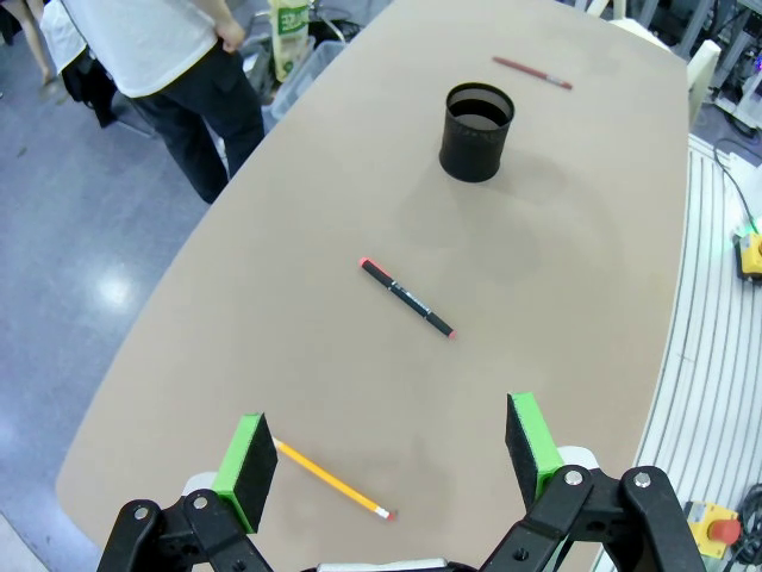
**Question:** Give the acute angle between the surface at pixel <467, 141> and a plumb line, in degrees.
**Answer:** 1°

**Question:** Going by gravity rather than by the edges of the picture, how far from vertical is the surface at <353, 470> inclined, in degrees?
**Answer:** 90°

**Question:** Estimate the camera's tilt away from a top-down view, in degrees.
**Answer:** 23°

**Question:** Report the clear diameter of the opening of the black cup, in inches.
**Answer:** 3 inches

